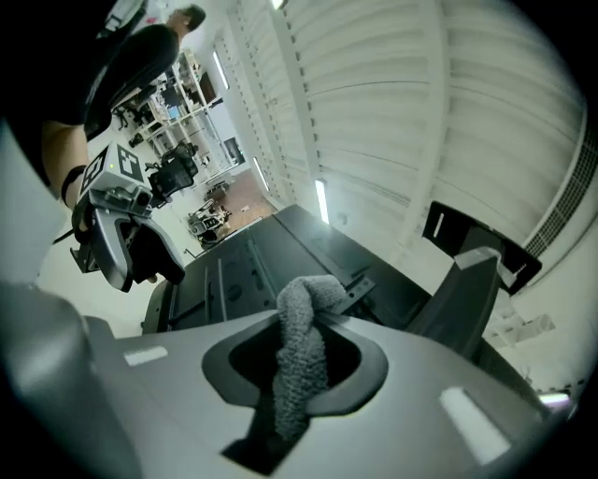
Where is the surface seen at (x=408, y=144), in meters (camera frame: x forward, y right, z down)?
(0.909, 0.943, -0.833)

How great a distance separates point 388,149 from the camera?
1111 mm

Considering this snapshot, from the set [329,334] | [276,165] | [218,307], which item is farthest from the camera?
[276,165]

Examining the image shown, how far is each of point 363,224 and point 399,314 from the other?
6.817 ft

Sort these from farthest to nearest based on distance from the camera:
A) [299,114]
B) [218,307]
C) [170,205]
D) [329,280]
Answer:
[170,205]
[299,114]
[218,307]
[329,280]

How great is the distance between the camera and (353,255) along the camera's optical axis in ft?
1.070

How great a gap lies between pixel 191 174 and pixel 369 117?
8.384 ft

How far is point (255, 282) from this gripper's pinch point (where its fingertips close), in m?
0.244

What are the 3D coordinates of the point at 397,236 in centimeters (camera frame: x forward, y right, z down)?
(158.2, 122.8, -5.8)

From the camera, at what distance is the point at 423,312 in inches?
7.34

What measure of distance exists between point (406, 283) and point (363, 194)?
1.805 metres

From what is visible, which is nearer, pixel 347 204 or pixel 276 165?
pixel 347 204

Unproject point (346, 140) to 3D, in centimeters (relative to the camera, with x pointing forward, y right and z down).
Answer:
(149.0, 57.0, -122.6)

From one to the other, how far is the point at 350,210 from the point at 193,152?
3.649m

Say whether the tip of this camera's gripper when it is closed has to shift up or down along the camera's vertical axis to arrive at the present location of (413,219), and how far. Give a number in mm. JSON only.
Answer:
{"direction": "up", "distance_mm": 263}

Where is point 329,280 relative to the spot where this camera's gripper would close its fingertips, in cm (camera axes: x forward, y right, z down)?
(0.4, 3.1, -2.2)

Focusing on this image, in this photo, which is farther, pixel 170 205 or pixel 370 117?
pixel 170 205

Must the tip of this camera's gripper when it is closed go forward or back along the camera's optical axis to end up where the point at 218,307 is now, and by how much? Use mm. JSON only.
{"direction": "forward", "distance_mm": 194}

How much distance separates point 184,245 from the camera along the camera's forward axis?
8.274ft

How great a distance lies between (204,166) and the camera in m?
3.670

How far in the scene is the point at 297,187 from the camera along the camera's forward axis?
11.440ft

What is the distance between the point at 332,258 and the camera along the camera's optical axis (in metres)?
0.327

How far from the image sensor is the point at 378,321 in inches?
7.64

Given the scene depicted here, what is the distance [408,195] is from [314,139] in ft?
5.227

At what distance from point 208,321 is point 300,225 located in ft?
1.229

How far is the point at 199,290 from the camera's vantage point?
365mm

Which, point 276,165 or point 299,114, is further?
point 276,165
